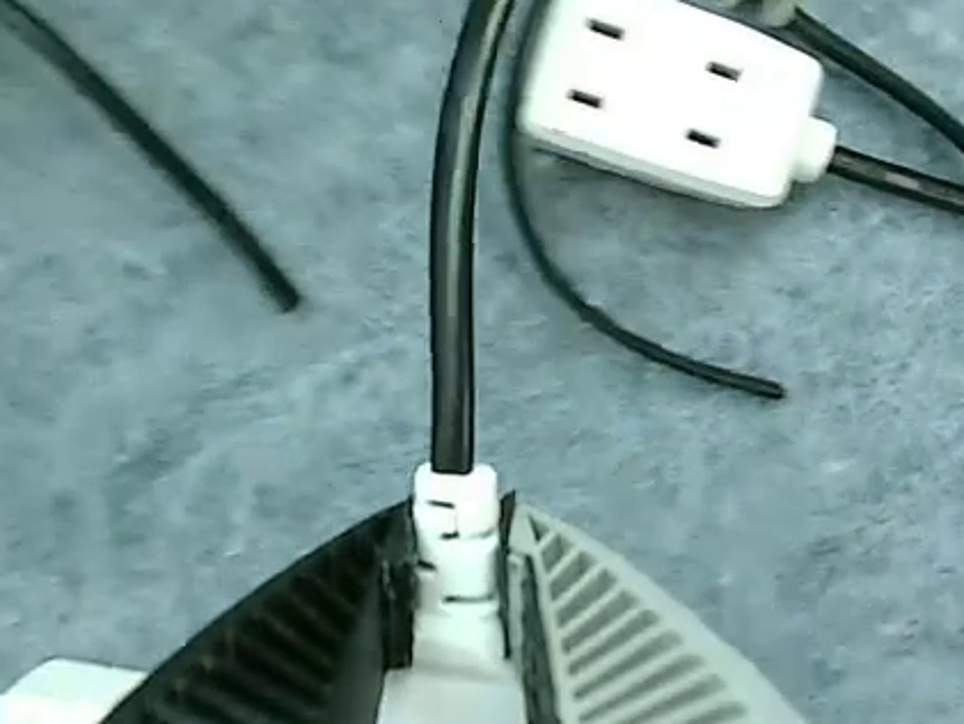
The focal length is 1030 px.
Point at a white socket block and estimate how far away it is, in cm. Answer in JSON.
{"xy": [674, 88], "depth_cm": 18.2}
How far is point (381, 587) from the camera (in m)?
0.118
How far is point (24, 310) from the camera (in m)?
0.206
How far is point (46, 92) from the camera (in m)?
0.199
